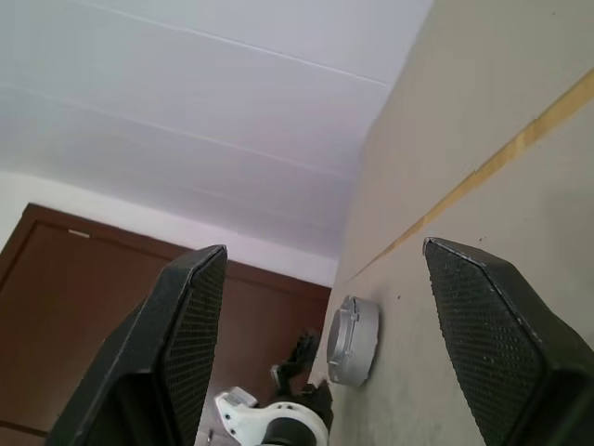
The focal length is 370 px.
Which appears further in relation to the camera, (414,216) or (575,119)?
(414,216)

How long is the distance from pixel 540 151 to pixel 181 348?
0.18 m

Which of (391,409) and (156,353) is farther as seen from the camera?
(391,409)

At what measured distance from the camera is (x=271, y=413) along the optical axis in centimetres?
32.6

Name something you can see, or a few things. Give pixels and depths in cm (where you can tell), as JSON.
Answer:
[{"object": "yellow strip", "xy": [501, 153], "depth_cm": 20.2}, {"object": "lid", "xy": [355, 340], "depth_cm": 33.0}, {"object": "table", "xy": [483, 111]}]

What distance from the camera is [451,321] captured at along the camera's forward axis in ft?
0.29

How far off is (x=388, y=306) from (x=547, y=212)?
0.22 m

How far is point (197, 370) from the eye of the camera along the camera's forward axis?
75 mm

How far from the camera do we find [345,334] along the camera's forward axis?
0.34 metres

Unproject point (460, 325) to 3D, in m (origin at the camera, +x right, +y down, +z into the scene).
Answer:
(0.038, 0.023, 0.083)

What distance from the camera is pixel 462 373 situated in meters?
0.08

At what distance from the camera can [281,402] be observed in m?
0.34

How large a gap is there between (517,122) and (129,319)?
8.22 inches

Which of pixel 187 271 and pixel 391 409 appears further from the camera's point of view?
pixel 391 409

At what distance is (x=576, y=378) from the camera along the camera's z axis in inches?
2.24

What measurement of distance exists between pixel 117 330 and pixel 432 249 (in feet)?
0.26

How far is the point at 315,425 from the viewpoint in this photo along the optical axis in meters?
0.32

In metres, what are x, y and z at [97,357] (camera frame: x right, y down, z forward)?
(-0.032, 0.022, 0.060)
